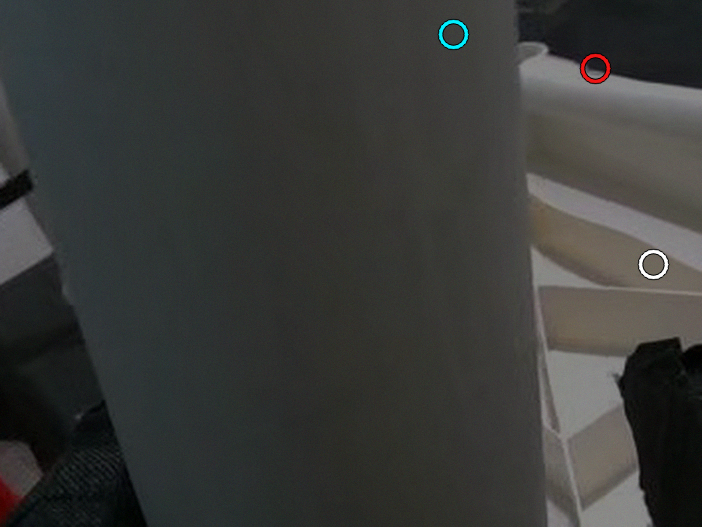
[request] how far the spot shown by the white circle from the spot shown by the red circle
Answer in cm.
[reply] 35.1 centimetres
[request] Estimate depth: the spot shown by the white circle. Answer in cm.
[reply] 40.8 centimetres
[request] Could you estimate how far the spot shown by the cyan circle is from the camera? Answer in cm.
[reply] 5.6 centimetres
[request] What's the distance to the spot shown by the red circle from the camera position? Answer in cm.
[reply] 70.7 centimetres
